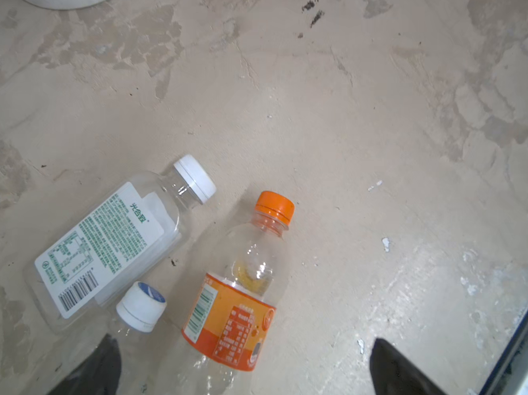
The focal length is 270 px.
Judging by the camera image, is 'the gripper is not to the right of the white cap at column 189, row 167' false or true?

false

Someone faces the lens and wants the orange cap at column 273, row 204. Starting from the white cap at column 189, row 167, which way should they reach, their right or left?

left

